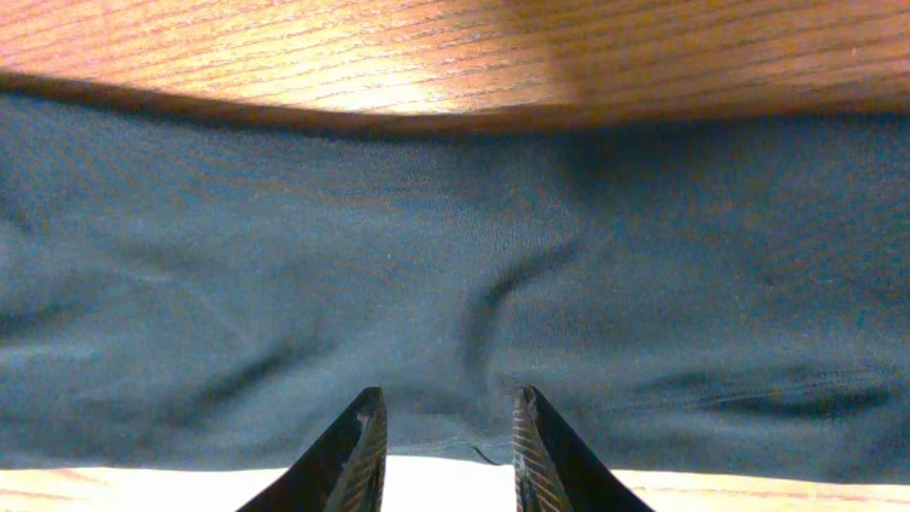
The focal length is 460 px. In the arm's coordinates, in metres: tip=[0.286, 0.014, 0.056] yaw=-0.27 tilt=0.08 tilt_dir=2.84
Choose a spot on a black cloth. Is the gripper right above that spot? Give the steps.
Black cloth: pixel (649, 269)
Spot straight below the gripper: (469, 268)
Gap right in the image: about 0.060 m
Gap up in the image: about 0.003 m
Image right, in the arm's axes = (cos(yaw), sin(yaw)) = (cos(-0.27), sin(-0.27)) = (0.964, -0.267)
Image up, in the arm's axes = (-sin(yaw), cos(yaw)) = (0.267, 0.964)
Move = gap right * image right + gap up * image up = 0.060 * (0.964, -0.267) + 0.003 * (0.267, 0.964) = (0.059, -0.013) m
Target = tip + move = (0.286, 0.014) + (0.059, -0.013) = (0.345, 0.001) m
Length of the move = sqrt(0.059^2 + (-0.013)^2) = 0.060 m
Lined up (within 0.02 m)? 0.060 >= 0.02, so no
